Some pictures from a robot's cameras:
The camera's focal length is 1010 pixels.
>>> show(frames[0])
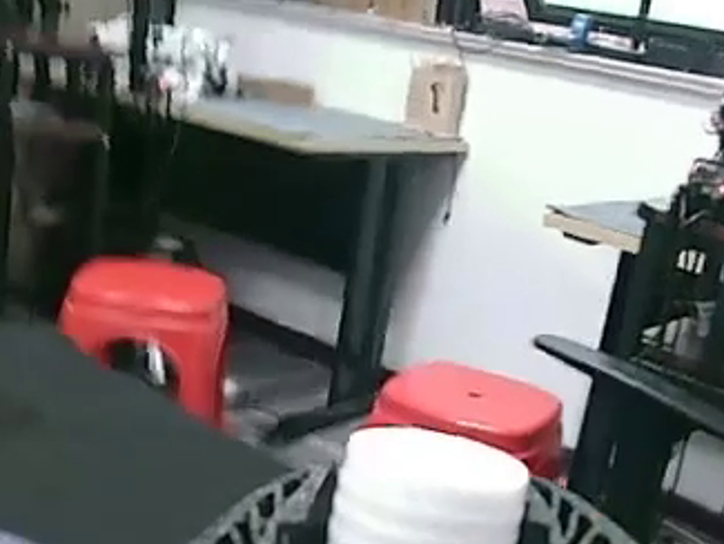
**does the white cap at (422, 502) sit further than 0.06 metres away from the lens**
yes

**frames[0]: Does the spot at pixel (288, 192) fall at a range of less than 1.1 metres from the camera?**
no

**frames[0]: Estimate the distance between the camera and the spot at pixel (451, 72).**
Looks like 2.21 metres.

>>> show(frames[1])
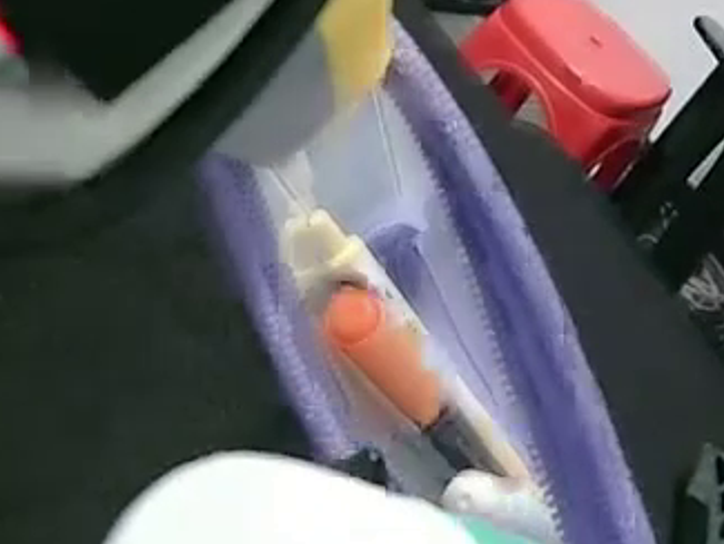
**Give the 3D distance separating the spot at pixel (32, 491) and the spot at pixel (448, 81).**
Close to 0.28 metres.

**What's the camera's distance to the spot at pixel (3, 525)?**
Roughly 0.25 metres from the viewpoint.

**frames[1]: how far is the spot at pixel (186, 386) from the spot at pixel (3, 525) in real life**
They're about 0.06 metres apart.

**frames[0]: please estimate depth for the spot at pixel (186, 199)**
Roughly 2.53 metres from the viewpoint.

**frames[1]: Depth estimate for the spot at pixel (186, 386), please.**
It's roughly 0.29 metres from the lens.

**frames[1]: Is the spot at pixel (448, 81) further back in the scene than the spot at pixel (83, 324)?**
yes

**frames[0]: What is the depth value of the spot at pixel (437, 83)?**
Its depth is about 2.24 metres.

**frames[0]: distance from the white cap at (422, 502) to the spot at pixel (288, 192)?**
That's roughly 2.26 metres.

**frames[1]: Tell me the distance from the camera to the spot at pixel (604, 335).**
Somewhere near 0.39 metres.

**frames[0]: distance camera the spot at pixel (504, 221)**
Estimated at 2.17 metres.

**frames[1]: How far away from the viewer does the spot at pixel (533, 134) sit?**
The camera is 0.47 metres from the spot at pixel (533, 134).

